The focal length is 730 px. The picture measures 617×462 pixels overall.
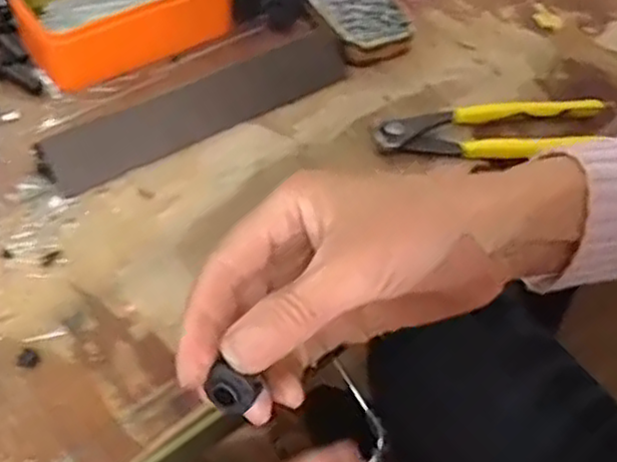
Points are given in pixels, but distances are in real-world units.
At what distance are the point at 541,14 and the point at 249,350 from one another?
0.442 m

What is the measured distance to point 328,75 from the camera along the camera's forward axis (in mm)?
520

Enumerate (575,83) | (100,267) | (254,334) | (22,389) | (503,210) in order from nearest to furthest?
(254,334) → (503,210) → (22,389) → (100,267) → (575,83)

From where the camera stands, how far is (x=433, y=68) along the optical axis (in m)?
0.541

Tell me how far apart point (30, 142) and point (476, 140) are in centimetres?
29.2

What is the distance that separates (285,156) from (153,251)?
10.9 centimetres

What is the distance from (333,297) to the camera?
256 mm

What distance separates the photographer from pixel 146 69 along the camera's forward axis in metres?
0.518

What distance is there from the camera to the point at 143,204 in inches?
17.69

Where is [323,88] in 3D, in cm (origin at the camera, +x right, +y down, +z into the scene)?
(1.1, -10.2, 51.8)

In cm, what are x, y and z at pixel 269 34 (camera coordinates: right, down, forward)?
(-3.0, -14.9, 55.0)

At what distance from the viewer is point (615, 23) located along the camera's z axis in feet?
1.879

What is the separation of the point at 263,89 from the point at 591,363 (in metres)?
0.490

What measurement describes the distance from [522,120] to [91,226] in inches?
11.59

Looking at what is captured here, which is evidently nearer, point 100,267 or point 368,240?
point 368,240

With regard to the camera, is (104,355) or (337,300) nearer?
(337,300)

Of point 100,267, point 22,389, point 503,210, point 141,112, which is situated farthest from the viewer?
point 141,112

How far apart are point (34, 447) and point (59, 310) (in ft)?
0.250

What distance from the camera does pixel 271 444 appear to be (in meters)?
1.034

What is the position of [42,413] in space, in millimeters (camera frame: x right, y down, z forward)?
(-132, 90, 366)

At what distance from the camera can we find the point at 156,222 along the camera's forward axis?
44.3 centimetres

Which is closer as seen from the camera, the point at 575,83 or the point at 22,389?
the point at 22,389

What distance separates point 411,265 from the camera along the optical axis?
26.2 cm
